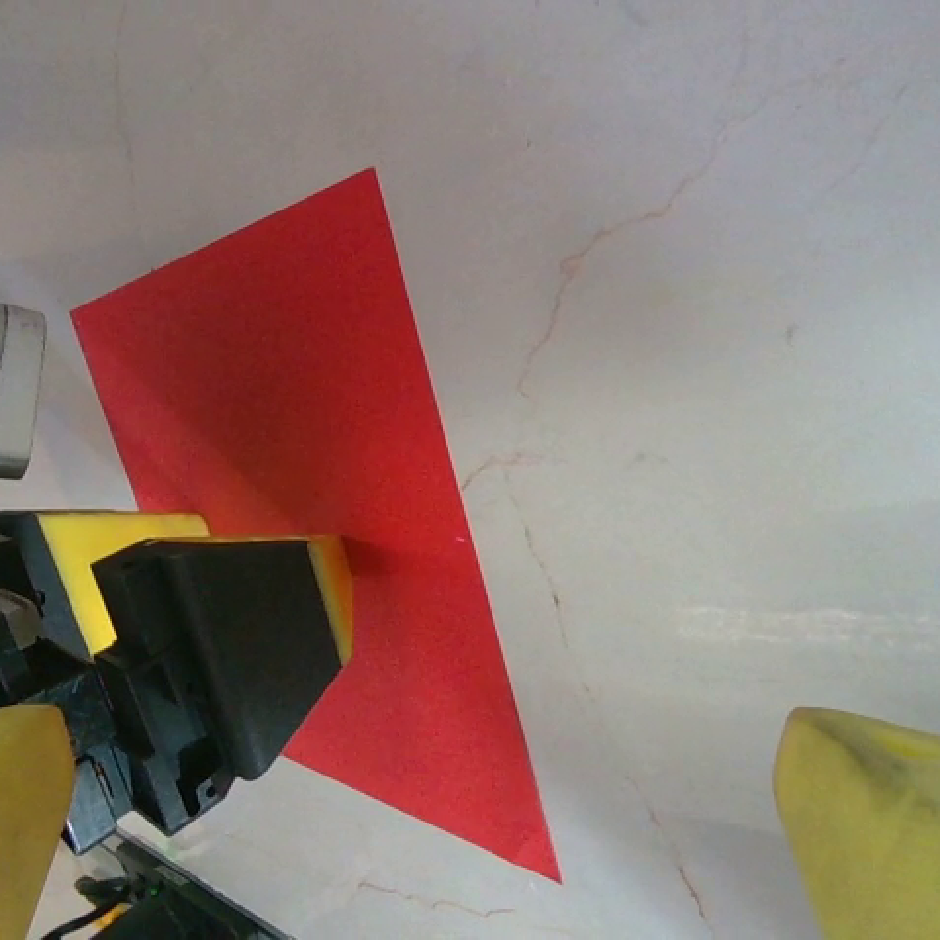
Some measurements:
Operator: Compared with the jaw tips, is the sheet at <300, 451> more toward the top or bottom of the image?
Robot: Top
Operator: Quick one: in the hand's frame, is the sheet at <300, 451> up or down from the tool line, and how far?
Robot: 2.6 cm down
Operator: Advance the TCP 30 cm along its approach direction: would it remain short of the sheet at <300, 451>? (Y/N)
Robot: N
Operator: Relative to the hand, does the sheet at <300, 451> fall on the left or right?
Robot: Left
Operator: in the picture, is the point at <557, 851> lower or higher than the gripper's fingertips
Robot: Lower
